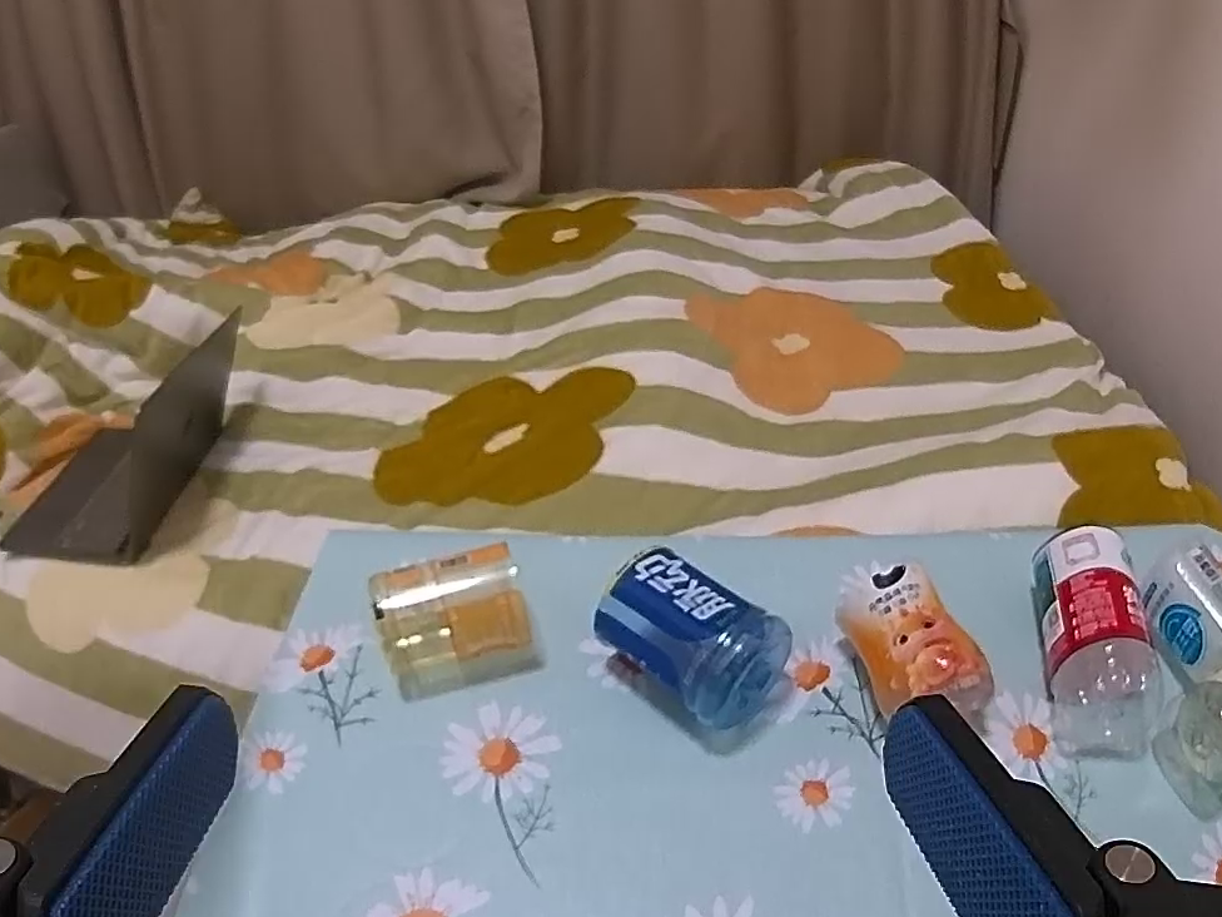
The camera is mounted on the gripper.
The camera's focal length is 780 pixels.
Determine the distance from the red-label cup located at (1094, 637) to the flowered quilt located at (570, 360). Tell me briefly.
Straight line: 0.728 m.

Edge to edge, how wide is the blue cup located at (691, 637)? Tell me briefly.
Probably around 0.060 m.

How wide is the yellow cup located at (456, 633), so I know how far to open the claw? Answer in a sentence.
My estimate is 0.079 m.

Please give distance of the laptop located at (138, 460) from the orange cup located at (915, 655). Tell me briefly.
Straight line: 0.720 m.

